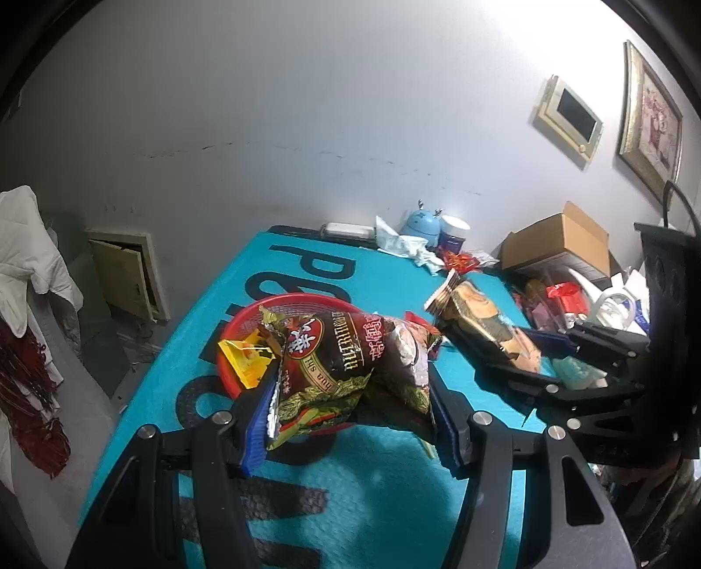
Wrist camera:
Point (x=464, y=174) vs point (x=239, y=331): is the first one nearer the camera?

nope

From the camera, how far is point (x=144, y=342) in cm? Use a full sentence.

The depth at point (x=144, y=342) is 95.5 cm.

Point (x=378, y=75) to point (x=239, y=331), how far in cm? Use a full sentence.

In the real scene, point (x=378, y=75) and point (x=239, y=331) are separated by 57.8 cm, point to point.

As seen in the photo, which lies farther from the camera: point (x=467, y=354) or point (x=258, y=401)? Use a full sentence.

Comparing point (x=258, y=401) and point (x=467, y=354), the more distant object is point (x=467, y=354).

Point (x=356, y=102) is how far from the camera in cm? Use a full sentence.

In this image, the depth of point (x=356, y=102) is roughly 48.1 cm.

